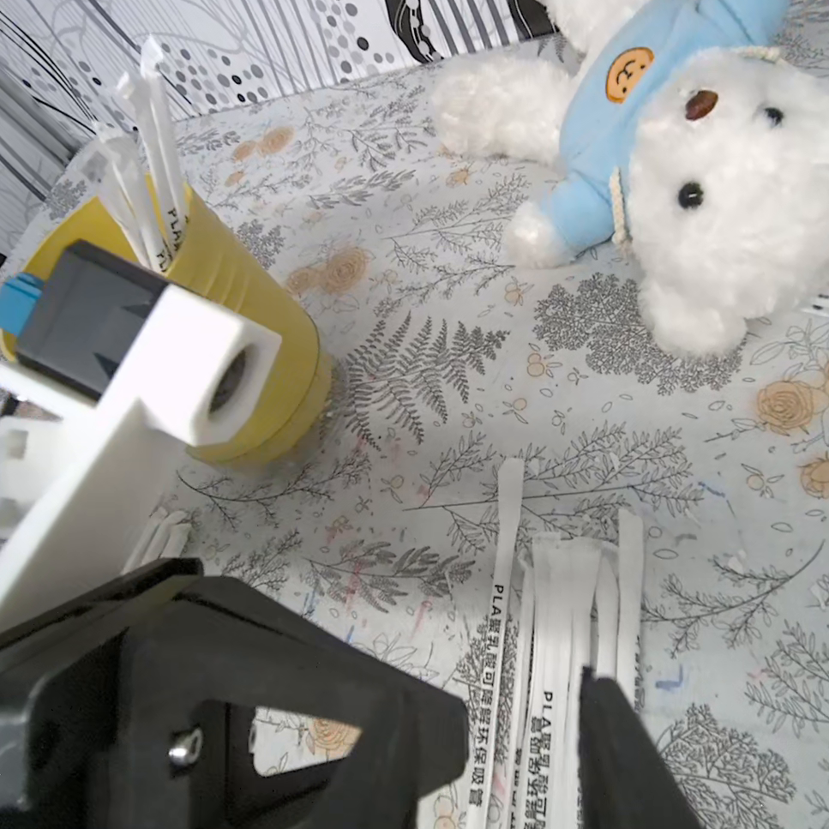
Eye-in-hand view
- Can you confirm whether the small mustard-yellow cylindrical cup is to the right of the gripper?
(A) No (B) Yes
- (A)
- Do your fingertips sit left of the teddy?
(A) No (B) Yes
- (B)
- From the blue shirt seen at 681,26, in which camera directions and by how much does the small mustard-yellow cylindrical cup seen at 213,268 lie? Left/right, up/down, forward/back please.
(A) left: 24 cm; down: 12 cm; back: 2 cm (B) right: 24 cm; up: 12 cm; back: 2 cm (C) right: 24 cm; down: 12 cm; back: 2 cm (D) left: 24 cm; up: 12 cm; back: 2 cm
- (A)
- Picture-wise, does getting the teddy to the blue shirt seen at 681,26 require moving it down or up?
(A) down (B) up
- (B)
